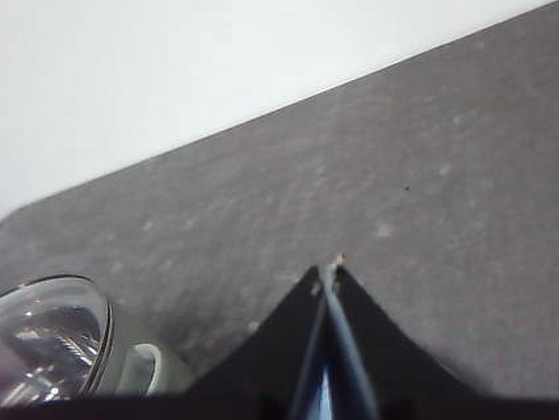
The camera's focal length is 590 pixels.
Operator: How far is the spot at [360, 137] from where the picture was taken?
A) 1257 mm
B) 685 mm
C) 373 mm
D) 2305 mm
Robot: B)
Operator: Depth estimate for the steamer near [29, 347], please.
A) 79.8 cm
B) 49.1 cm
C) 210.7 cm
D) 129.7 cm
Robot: B)
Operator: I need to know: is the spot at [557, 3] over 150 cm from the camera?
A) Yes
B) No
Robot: B)
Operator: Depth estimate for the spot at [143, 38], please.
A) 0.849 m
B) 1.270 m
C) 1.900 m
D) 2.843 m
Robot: A)
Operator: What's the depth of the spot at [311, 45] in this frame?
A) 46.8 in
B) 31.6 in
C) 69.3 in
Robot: B)
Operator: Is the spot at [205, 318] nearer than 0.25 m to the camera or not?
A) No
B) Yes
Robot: A)
